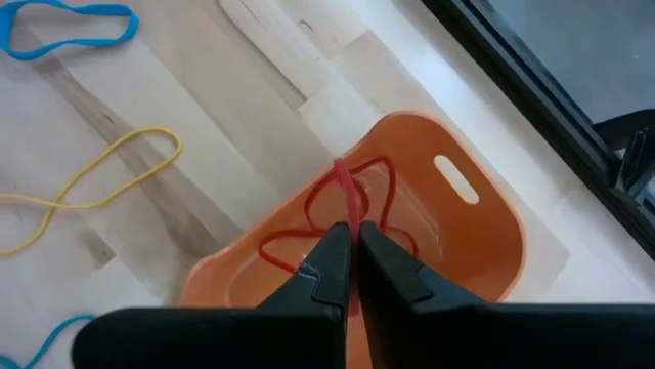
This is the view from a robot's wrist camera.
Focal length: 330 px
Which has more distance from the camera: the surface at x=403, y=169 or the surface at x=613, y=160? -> The surface at x=613, y=160
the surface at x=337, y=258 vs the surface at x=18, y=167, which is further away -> The surface at x=18, y=167
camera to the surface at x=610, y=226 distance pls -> Roughly 25.2 cm
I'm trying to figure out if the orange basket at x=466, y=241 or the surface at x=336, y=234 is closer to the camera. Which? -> The surface at x=336, y=234
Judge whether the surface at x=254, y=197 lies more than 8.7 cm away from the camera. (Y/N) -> Y
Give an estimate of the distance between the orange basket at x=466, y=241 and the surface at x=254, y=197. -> Roughly 12.7 cm
